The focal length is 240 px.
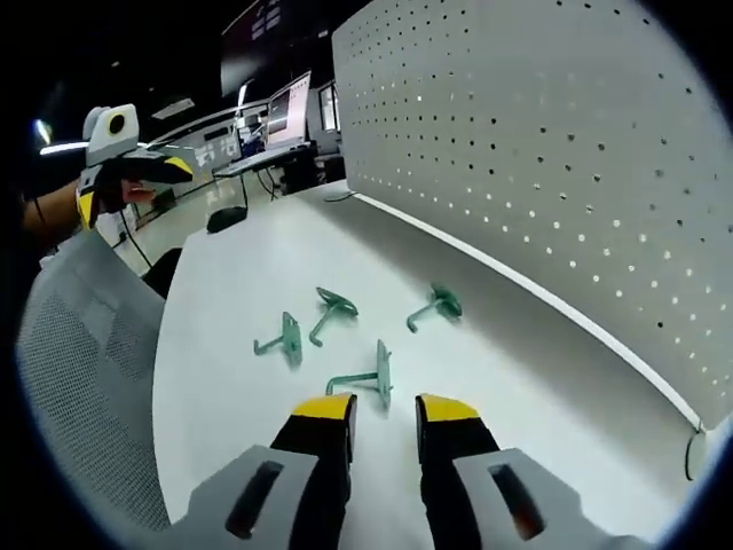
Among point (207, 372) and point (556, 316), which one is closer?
point (207, 372)

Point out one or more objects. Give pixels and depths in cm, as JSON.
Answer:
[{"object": "white tabletop", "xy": [229, 378], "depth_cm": 15.3}, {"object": "mounting plate", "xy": [550, 149], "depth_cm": 13.7}]

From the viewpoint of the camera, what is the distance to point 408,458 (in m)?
0.108

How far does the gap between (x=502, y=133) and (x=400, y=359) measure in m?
0.211

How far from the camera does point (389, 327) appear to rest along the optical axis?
19.2 centimetres

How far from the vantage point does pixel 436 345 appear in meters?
0.173

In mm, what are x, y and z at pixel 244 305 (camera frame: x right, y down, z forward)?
(-143, 26, 225)

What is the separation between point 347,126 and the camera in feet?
1.273

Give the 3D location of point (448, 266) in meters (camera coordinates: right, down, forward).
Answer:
(0.073, -0.015, 0.255)

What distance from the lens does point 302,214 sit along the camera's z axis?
420 mm

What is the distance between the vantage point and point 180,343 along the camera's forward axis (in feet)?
0.594

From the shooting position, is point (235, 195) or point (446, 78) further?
point (235, 195)

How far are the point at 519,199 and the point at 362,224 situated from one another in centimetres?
23.1

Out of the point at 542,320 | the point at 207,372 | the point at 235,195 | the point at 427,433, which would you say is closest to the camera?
the point at 427,433

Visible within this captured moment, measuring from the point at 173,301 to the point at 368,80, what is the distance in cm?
42.8

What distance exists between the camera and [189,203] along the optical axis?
3.968 meters

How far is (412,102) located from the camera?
0.776 ft

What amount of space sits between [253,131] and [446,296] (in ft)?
18.189
